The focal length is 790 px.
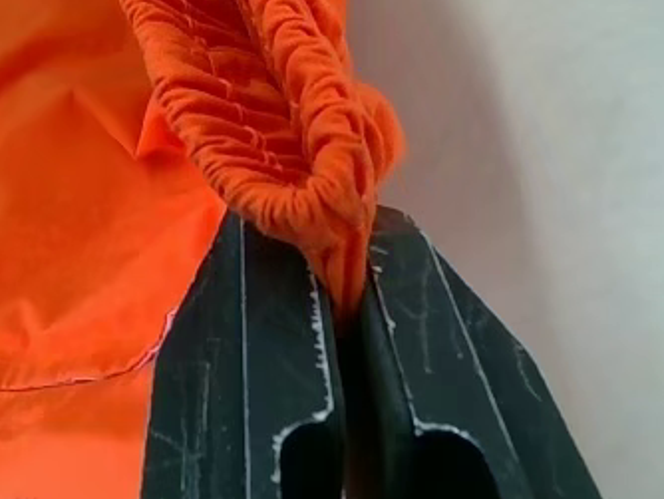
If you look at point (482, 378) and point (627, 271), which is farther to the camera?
point (627, 271)

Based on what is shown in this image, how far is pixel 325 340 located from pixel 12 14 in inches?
7.61

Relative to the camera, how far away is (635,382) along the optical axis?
186 mm

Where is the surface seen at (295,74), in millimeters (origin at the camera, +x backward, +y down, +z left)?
(-76, -17, 4)

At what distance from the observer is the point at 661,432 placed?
181 millimetres

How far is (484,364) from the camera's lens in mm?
66

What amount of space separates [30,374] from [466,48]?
0.500 ft

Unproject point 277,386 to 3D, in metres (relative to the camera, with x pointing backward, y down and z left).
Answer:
(-0.061, 0.010, 0.004)

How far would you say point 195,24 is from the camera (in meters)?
0.086

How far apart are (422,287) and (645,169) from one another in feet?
0.507

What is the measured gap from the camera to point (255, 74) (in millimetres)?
83

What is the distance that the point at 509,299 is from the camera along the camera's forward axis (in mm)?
200

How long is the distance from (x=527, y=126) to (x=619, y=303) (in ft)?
0.180

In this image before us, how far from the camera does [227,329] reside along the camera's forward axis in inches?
2.55

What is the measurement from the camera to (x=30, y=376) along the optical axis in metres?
0.175

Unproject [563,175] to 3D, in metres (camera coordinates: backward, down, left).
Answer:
(-0.211, -0.020, -0.060)

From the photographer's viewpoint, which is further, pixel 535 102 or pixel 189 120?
pixel 535 102

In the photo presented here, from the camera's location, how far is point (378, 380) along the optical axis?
0.065 meters

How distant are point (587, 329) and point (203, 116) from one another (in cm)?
14.1

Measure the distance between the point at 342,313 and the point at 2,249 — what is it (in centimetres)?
14.5

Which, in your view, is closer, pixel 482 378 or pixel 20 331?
pixel 482 378
